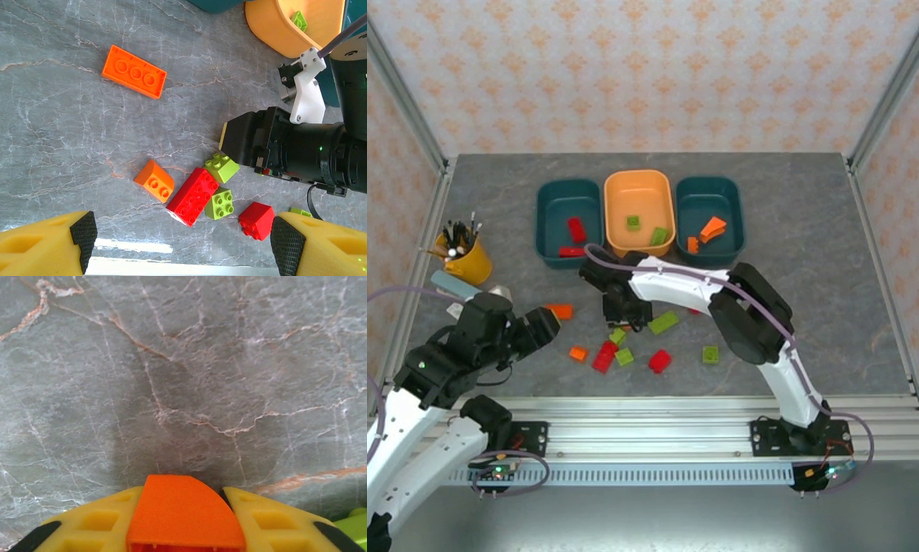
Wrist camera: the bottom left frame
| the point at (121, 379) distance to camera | 8 centimeters |
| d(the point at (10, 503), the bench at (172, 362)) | 10 centimeters |
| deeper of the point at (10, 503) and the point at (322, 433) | The point at (10, 503) |
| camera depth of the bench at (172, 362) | 7 centimeters |
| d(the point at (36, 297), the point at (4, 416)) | 5 centimeters |
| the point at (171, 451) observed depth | 9 centimeters |
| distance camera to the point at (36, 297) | 7 centimeters |
